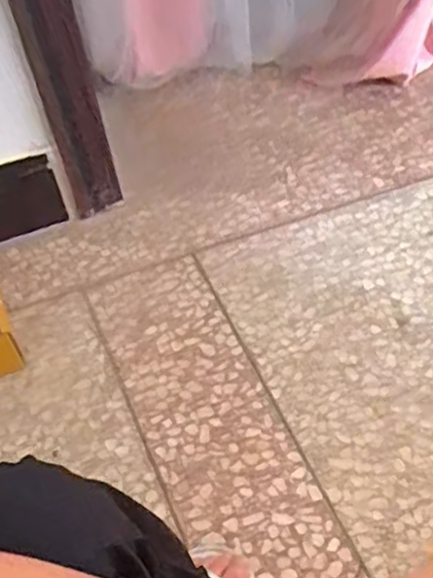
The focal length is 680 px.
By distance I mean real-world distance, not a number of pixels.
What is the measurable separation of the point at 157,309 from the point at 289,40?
22.22 inches

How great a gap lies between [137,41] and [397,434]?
0.78m

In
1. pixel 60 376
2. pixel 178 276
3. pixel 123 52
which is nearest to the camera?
pixel 60 376

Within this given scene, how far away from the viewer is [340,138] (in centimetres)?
118.3

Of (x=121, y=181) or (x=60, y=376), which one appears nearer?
(x=60, y=376)

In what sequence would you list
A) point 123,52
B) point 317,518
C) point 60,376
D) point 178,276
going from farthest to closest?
point 123,52 > point 178,276 > point 60,376 > point 317,518

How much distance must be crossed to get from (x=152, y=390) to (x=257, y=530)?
24.5 centimetres

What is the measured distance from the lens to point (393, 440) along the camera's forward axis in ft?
2.68

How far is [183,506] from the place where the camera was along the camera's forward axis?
784 millimetres

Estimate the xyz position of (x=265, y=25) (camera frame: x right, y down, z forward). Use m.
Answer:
(0.086, -0.426, 1.247)

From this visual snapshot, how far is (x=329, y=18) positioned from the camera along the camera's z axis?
1244 mm

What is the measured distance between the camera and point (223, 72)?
1286mm

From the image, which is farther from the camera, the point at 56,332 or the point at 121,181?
the point at 121,181

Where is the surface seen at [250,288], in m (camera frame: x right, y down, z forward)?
(0.050, 0.004, 1.000)

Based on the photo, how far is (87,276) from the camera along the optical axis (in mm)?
1042

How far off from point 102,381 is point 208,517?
251 mm

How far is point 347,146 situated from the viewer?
1170 millimetres

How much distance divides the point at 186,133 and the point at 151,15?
0.18m

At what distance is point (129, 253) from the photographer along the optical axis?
1062mm

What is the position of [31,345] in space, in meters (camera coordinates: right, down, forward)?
(-0.251, 0.083, 0.960)

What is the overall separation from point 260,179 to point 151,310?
0.989 ft

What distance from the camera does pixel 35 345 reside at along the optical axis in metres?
0.96

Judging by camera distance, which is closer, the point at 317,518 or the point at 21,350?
the point at 317,518
